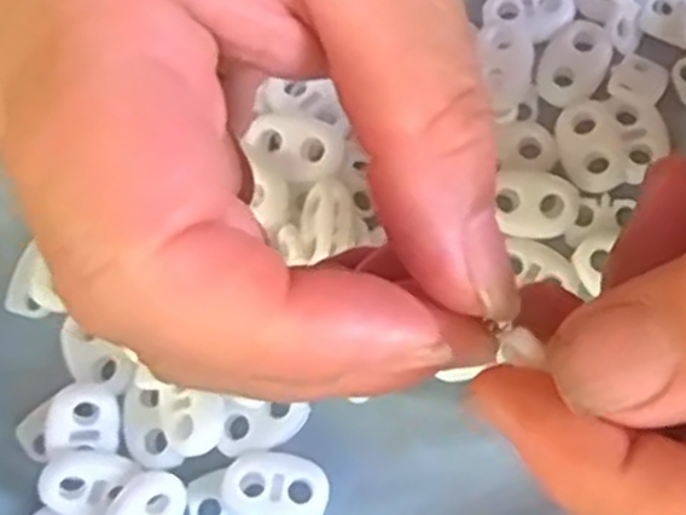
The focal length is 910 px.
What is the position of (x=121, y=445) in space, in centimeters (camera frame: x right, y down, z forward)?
(-4.8, 4.2, 21.1)

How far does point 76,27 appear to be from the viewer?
108 mm

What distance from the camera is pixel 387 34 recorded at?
12.7 centimetres

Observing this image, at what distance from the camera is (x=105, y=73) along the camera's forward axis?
0.107m

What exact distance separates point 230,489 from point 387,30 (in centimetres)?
11.3

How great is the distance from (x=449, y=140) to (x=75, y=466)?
120mm

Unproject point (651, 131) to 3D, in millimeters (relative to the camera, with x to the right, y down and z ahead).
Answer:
(72, -30, 206)

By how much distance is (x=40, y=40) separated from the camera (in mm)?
109

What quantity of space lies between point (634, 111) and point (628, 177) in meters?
0.016

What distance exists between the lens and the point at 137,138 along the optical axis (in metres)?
0.107

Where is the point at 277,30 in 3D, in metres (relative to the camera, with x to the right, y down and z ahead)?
(-0.008, -0.031, 0.128)

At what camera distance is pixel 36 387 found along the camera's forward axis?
22.2 cm

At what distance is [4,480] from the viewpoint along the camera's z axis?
0.707ft

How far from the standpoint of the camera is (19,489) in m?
0.216

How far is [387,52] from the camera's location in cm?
12.7
